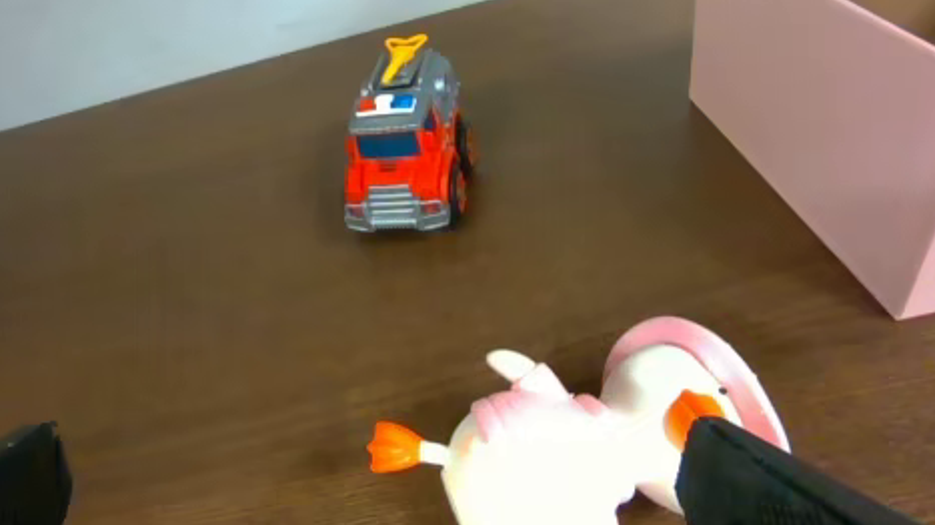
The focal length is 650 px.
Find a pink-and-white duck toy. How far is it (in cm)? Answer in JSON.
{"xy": [551, 453], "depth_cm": 19.2}
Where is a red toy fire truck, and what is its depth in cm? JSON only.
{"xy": [409, 173], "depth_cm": 32.5}
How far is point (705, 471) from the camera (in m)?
0.089
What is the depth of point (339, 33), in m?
0.587
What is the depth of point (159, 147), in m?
0.510
